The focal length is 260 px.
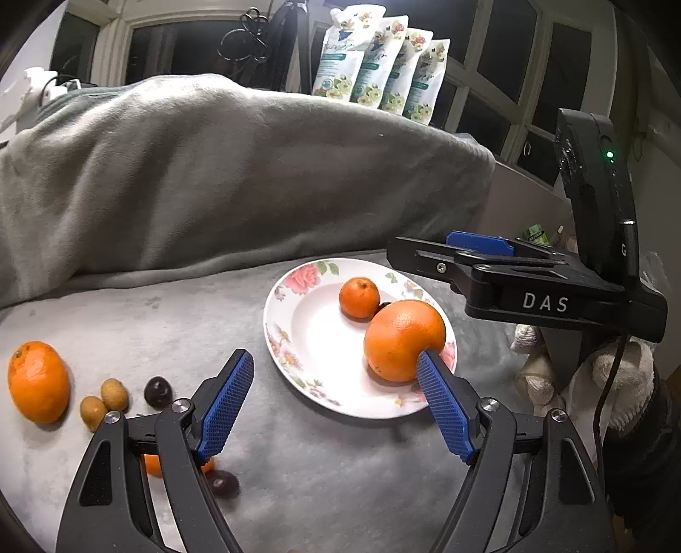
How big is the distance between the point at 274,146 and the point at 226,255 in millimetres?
137

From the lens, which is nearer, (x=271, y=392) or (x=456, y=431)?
(x=456, y=431)

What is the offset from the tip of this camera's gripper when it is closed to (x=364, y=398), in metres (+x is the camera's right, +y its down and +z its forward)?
(0.022, 0.054, 0.054)

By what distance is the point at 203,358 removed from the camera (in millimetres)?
196

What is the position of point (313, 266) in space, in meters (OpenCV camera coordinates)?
(-0.023, -0.018, 0.275)

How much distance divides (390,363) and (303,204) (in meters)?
0.198

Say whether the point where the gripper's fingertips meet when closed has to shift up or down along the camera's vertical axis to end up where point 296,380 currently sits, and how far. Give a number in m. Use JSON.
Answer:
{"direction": "down", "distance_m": 0.034}

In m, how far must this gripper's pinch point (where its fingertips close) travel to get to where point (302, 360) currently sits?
0.081

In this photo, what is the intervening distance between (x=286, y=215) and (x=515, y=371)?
327 millimetres

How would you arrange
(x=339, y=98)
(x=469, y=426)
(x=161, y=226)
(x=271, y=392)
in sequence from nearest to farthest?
(x=469, y=426), (x=271, y=392), (x=161, y=226), (x=339, y=98)

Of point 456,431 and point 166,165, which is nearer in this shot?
point 456,431

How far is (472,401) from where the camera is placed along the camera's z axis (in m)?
0.077

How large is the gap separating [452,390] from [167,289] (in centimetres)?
27.5

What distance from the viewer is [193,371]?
184mm

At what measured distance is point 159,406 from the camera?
0.147 meters

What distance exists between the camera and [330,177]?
0.279 metres

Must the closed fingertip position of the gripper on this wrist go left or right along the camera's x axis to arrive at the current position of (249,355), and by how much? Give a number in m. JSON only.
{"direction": "left", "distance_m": 0.040}

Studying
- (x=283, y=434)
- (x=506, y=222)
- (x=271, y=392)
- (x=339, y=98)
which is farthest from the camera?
(x=506, y=222)

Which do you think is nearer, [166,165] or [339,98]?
[166,165]

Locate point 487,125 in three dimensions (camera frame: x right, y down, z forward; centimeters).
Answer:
(98.1, -101.9, 125.4)

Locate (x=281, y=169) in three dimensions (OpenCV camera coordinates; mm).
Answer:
(-54, -115, 244)

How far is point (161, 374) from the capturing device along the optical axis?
0.172 meters

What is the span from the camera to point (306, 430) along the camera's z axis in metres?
0.172

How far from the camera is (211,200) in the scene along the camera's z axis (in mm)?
229

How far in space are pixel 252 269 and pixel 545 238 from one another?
2.547 ft

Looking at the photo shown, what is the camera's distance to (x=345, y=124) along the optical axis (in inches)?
9.68

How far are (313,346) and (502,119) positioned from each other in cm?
195.4
